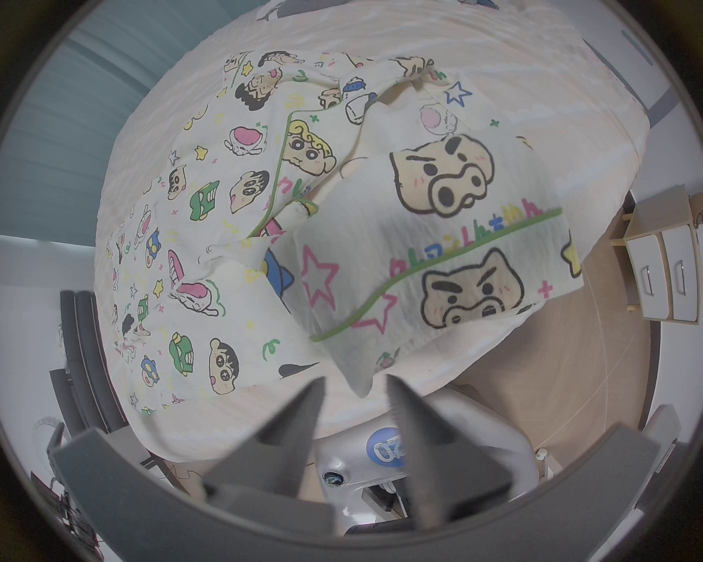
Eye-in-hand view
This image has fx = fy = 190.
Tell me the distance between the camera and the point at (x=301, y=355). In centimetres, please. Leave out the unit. 12
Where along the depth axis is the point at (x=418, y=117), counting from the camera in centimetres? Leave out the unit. 11
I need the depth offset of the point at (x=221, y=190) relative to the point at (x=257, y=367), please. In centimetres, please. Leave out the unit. 2
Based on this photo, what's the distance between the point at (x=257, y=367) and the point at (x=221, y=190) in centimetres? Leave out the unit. 16
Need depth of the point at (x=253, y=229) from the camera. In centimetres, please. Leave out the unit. 12
